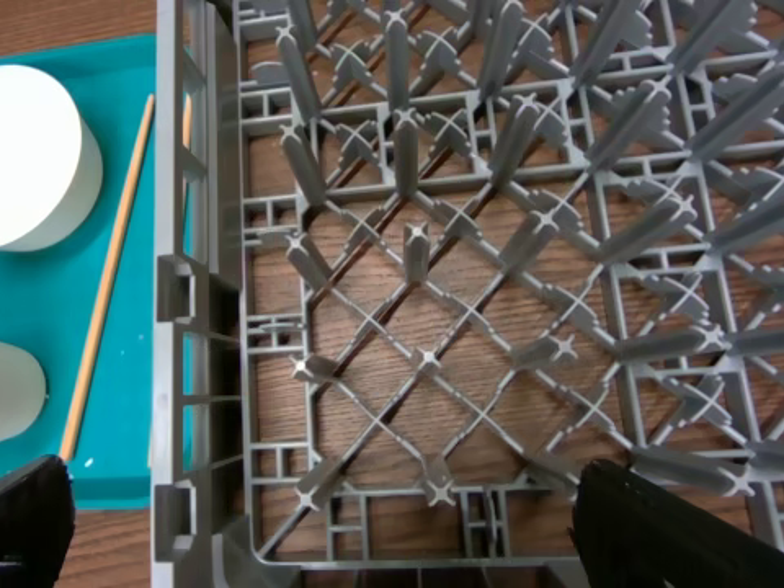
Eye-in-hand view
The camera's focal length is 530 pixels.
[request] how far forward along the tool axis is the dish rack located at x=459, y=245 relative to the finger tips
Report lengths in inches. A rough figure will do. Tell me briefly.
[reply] The dish rack located at x=459, y=245: 9 in.
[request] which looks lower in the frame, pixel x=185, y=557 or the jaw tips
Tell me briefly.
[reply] Pixel x=185, y=557 is lower in the frame.
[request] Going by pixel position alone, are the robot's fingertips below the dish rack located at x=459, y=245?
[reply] Yes.
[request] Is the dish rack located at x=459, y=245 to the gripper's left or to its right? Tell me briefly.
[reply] Going by the photo, right.
